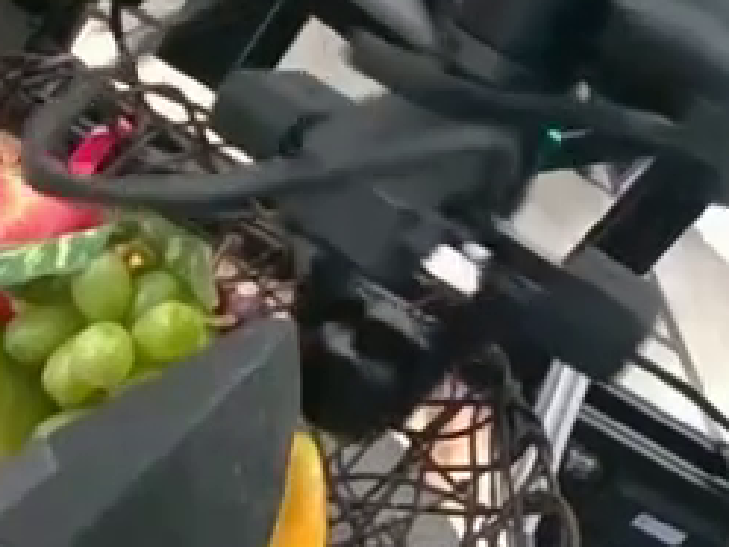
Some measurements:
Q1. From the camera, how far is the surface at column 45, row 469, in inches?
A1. roughly 2.9 inches

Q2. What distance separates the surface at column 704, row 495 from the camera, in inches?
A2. roughly 27.6 inches

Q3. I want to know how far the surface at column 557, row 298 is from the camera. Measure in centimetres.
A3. roughly 33.2 centimetres

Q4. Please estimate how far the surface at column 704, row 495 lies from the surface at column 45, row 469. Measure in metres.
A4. roughly 0.703 metres

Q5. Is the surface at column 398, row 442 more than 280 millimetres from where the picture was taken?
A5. yes

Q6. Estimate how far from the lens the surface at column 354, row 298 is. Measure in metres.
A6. roughly 0.306 metres

